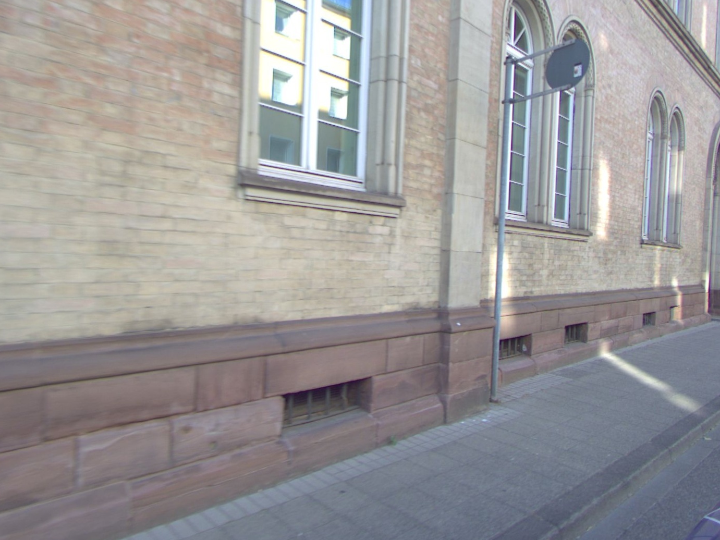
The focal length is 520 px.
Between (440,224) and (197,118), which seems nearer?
(197,118)

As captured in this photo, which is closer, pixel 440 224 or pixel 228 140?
pixel 228 140

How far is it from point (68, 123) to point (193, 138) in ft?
2.16

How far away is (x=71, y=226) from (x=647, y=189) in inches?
443

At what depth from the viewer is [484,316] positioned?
484cm

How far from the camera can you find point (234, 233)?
3004 mm

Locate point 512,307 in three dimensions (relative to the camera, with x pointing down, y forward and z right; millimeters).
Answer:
(401, 6058, 1692)

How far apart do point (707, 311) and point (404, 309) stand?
480 inches

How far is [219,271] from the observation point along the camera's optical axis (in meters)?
2.93

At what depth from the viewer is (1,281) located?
2.08 meters

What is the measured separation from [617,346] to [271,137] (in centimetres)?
706

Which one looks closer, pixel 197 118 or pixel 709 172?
pixel 197 118

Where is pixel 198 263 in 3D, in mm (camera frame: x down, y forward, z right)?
(-36, 2823, -908)

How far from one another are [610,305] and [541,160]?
9.56ft

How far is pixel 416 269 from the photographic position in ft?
14.2

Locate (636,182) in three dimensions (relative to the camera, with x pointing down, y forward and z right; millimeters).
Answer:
(-1437, 9331, 4652)

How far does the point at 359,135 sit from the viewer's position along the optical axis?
162 inches

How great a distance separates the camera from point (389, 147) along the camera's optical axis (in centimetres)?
405

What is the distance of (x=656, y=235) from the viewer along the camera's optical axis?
10.9 m

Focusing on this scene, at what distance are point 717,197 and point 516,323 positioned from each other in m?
13.1

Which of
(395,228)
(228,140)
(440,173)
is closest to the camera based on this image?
(228,140)

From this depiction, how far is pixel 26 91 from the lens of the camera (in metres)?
2.11

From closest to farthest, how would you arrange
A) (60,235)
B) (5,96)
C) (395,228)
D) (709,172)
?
(5,96) < (60,235) < (395,228) < (709,172)
